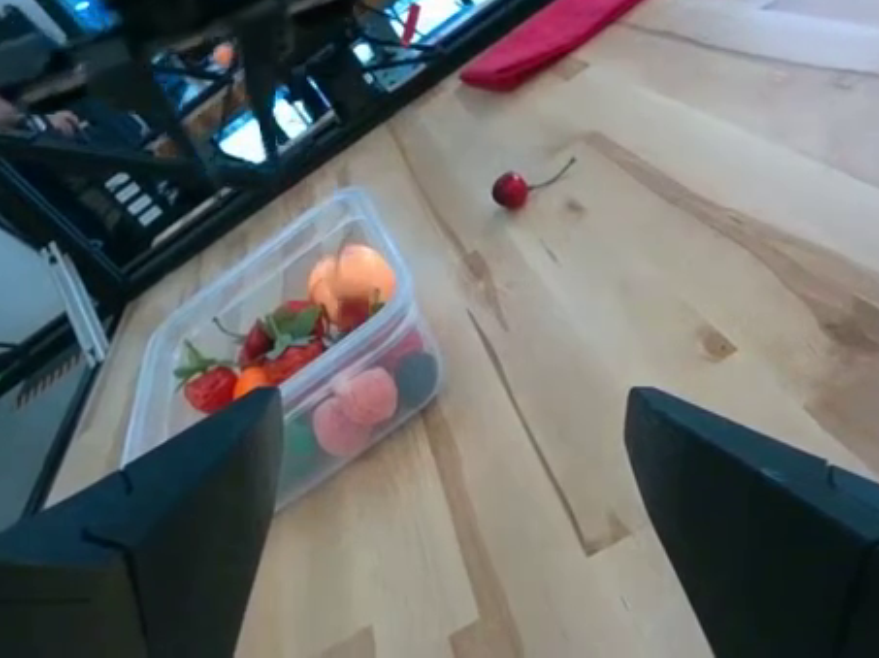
Prompt: Where does the pale orange-pink round fruit located at (358, 268) sit laterally compared with the fingertips in millimetres?
Response: 45 millimetres to the left to line up with the pale orange-pink round fruit located at (358, 268).

Prompt: If the end effector travels 500 millimetres straight along where it's pointed, does it stop short of the pale orange-pink round fruit located at (358, 268)? Answer yes or no.
Response: no

